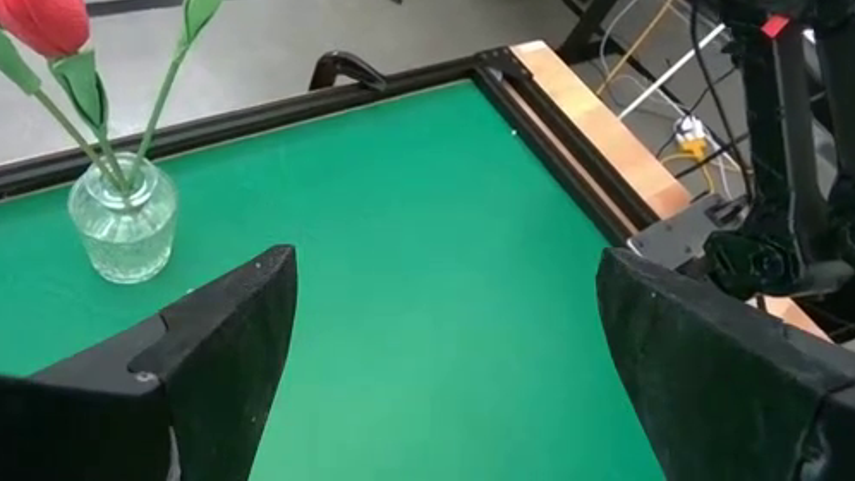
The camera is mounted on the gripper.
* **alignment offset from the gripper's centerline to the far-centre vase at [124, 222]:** left by 19 cm, then down by 10 cm
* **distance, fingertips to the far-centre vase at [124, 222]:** 33 cm
